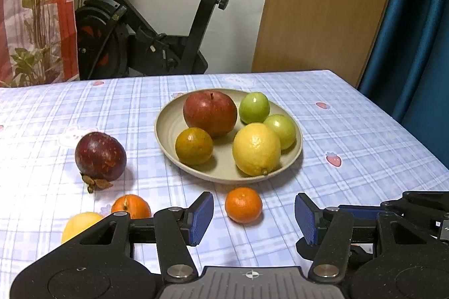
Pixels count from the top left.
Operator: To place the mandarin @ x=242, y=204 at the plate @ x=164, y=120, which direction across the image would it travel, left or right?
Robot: left
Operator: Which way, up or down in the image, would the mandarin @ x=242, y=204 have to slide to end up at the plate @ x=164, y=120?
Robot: up
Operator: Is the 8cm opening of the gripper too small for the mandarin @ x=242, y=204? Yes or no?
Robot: no
